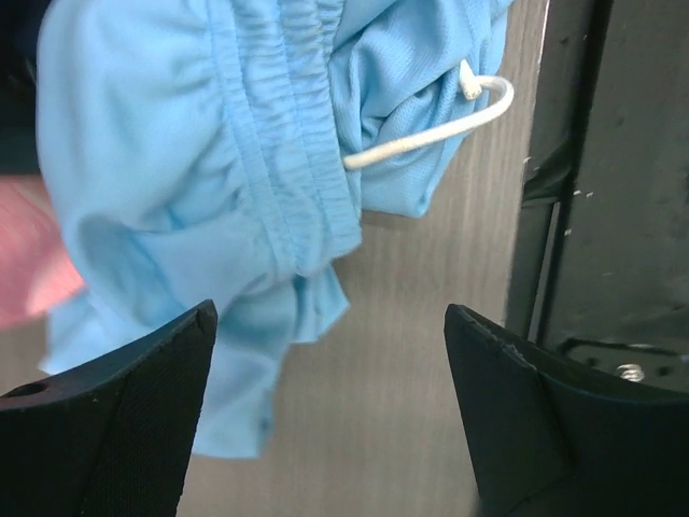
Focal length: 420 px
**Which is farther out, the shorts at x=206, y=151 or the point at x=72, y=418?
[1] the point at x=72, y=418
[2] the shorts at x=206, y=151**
2

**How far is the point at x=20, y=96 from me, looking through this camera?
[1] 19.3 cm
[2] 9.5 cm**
1

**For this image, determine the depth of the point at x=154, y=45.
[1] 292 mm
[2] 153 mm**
2

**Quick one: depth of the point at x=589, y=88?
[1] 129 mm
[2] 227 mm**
2

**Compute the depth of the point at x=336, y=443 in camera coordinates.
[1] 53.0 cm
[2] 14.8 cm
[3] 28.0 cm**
3

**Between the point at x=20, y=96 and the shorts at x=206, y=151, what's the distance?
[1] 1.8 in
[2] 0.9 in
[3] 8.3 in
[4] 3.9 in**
4

